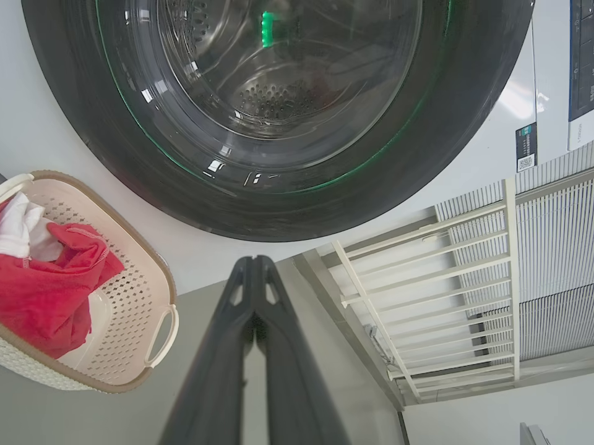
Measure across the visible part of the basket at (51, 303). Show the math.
Real size ≈ 25.5 cm
Opposite edges: (5, 366), (117, 214)
Apparent size = √((117 - 5)² + (366 - 214)²) = 189 px
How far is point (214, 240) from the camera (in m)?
0.51
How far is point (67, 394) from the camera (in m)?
0.47
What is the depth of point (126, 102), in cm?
38.9
